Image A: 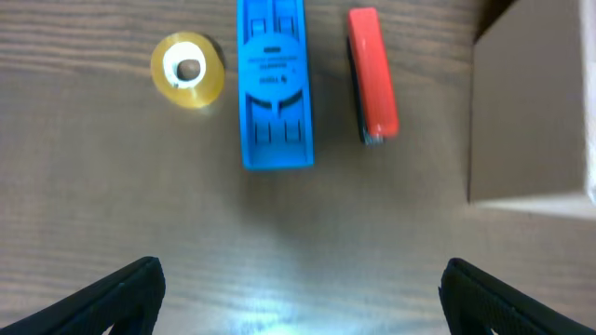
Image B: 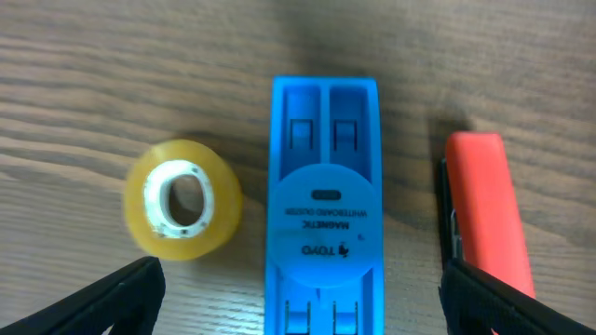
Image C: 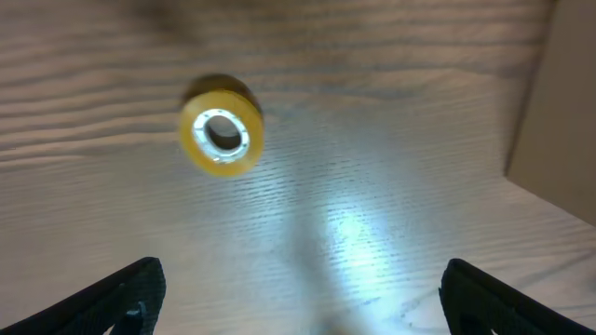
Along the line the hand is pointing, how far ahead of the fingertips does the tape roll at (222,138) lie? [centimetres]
12.9 cm
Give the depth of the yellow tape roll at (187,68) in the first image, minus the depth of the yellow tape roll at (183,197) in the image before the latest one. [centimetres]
8.8 cm
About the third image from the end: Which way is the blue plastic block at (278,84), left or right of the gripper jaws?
left
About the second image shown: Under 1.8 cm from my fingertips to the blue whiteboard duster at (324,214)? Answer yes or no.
no
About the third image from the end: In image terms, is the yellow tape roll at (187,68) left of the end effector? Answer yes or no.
yes
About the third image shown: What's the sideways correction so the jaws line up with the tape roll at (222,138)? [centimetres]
5.4 cm left
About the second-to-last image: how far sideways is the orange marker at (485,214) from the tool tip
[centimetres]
7.9 cm right
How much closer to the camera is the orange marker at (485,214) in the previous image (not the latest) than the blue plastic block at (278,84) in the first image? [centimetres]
9.1 cm
